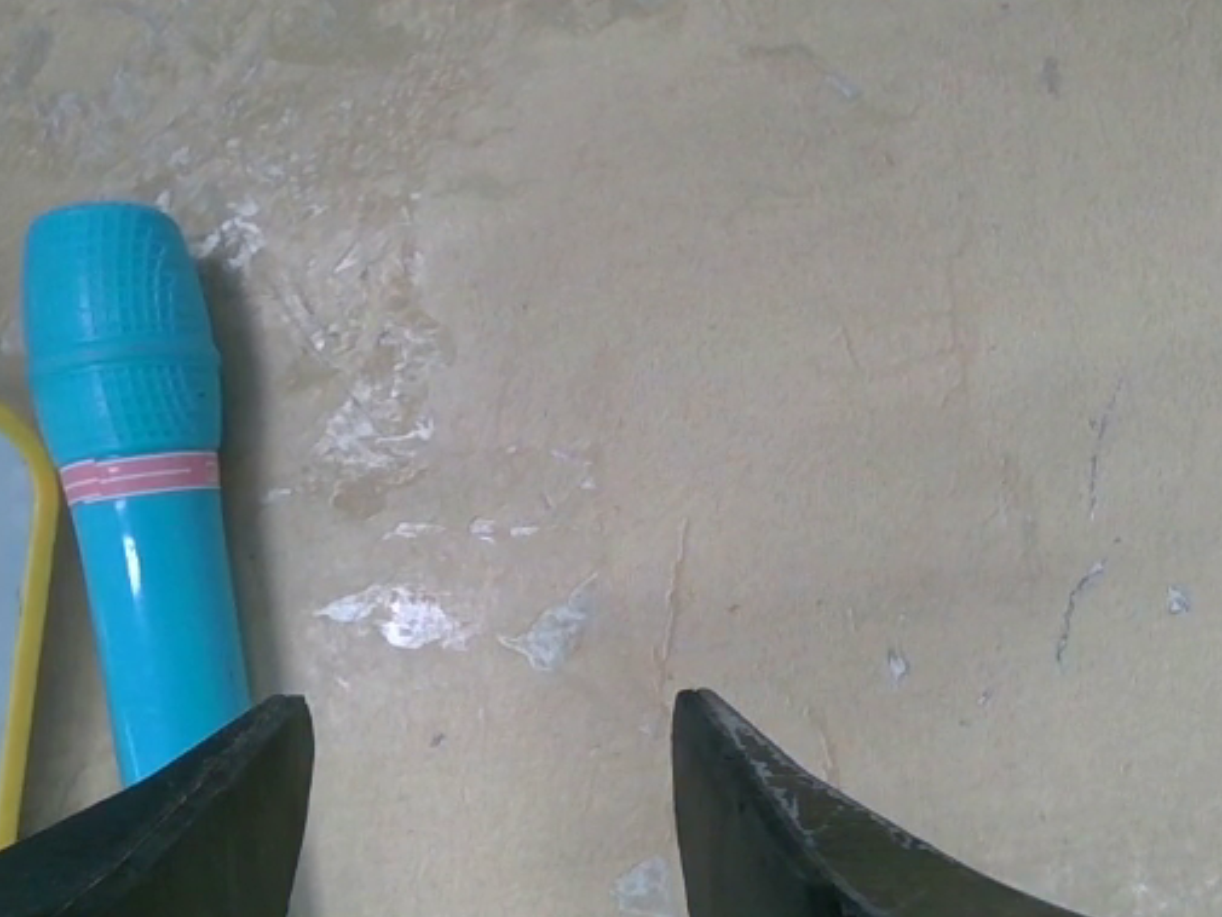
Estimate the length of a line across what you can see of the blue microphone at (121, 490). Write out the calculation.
True size ~ 3.4 cm
Endpoints: (69, 501), (219, 471)
Apparent size = sqrt((219 - 69)**2 + (501 - 471)**2) = 153 px
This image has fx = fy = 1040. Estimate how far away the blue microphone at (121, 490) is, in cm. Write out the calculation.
Depth = focal length * true size / apparent size = 1040 * 3.4 / 153 = 23.1 cm
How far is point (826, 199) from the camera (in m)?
0.268
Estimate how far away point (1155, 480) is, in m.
0.260
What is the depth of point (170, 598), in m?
0.245
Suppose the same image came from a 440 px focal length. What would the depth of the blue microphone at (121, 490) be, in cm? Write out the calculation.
Depth = focal length * true size / apparent size = 440 * 3.4 / 153 = 9.8 cm
